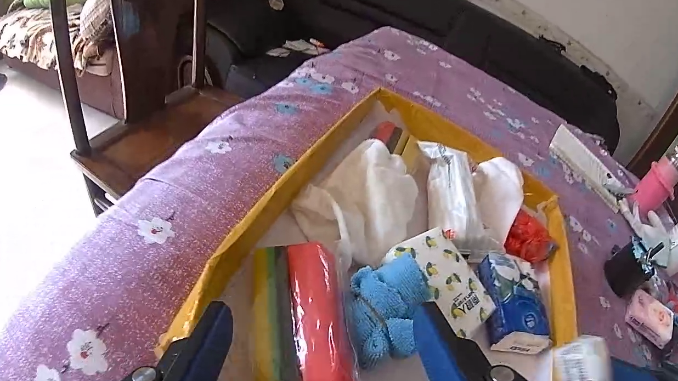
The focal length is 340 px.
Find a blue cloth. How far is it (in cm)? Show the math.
Position in the image: (386, 300)
Edges: (348, 321), (424, 301)
Apparent size = sqrt((424 - 348)^2 + (321 - 301)^2) = 79 px
Actual size ≈ 4.1 cm
Distance from the camera = focal length * actual size / apparent size = 340 * 4.1 / 79 = 17.6 cm
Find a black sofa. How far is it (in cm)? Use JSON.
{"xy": [435, 20], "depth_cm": 130.4}
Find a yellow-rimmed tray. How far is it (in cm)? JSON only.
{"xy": [238, 245], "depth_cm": 16.7}
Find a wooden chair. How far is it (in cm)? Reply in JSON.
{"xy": [134, 15], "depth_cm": 50.7}
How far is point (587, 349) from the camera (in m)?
0.121
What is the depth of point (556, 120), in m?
0.635
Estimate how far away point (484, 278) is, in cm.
23.2
